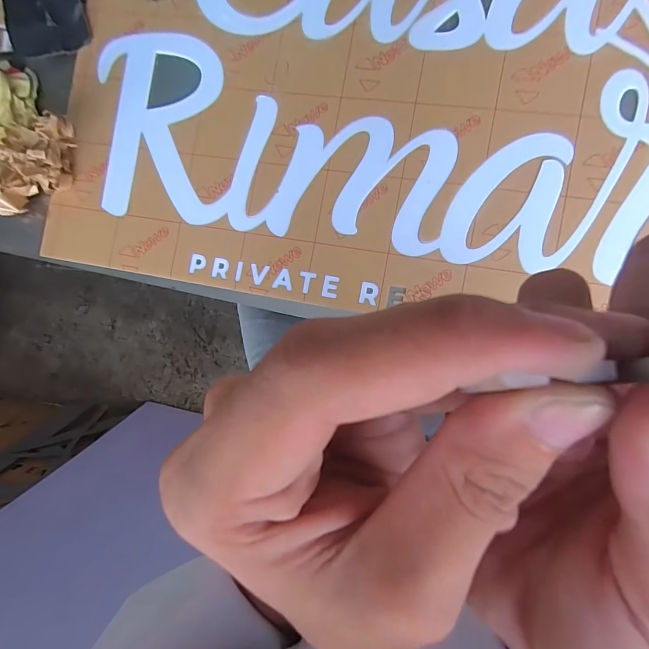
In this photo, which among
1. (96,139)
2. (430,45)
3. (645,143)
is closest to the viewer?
(645,143)

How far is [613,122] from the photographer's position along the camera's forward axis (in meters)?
0.464

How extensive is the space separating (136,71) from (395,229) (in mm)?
460

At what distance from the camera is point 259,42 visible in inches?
21.43

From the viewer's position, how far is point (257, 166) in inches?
21.18

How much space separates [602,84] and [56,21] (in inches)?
30.35

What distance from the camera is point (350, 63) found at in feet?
1.704

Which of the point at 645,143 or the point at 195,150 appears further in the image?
the point at 195,150

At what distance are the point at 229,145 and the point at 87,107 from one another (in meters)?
0.245

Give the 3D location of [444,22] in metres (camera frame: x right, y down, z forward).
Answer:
(0.157, -0.392, 0.503)

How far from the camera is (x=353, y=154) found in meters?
0.515

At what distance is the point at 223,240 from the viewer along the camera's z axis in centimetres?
54.3

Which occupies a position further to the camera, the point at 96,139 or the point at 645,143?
the point at 96,139

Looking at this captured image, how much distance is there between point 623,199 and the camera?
1.495 ft

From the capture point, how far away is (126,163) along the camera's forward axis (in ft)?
1.876

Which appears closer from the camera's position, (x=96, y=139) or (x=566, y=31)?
(x=566, y=31)

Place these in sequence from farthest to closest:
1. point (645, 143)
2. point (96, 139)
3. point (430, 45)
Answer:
point (96, 139) > point (430, 45) > point (645, 143)

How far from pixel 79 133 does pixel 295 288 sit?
1.351 feet

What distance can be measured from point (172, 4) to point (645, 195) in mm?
687

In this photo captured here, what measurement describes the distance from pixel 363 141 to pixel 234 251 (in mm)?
229

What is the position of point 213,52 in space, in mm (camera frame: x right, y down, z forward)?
(-160, -392, 556)

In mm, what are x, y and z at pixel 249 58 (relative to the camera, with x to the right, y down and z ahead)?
(-105, -375, 546)

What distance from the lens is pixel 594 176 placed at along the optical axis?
1.521 ft
